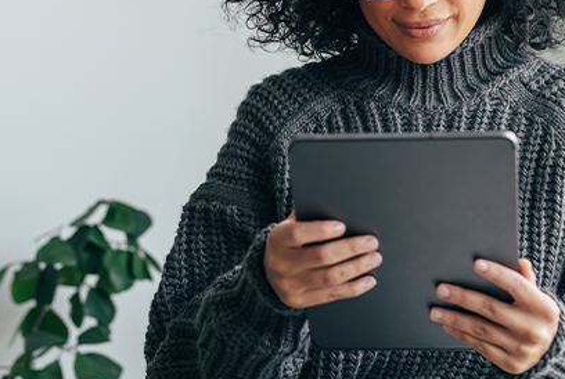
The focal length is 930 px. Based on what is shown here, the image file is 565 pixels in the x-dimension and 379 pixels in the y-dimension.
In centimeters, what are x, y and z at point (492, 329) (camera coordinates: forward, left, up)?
(82, -18, -12)

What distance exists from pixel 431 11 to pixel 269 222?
293 millimetres

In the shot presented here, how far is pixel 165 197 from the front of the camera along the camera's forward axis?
1.98 meters

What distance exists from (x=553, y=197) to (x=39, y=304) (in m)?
1.09

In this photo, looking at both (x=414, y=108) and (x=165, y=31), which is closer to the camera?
(x=414, y=108)

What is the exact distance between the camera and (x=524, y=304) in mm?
804

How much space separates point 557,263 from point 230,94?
111 centimetres

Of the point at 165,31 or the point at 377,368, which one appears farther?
the point at 165,31

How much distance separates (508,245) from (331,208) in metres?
0.15

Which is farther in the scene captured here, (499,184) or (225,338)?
(225,338)

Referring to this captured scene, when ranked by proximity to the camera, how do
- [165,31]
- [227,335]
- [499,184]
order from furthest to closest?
1. [165,31]
2. [227,335]
3. [499,184]

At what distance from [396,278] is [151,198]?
3.99ft

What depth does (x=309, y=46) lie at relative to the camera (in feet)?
3.76

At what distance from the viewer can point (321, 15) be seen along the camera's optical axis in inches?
43.6

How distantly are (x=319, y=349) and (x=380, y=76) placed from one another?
316mm

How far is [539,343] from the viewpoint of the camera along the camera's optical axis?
0.82 m

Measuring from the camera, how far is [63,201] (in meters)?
1.96

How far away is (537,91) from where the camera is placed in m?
1.03

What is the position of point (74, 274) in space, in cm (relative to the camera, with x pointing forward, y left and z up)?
(176, 40, -16)

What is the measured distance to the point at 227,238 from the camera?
3.47 ft

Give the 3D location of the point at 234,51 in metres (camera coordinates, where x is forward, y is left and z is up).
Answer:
(1.97, 0.10, 0.29)

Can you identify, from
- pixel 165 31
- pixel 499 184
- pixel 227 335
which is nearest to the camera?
pixel 499 184

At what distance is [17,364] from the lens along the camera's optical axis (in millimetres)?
1753
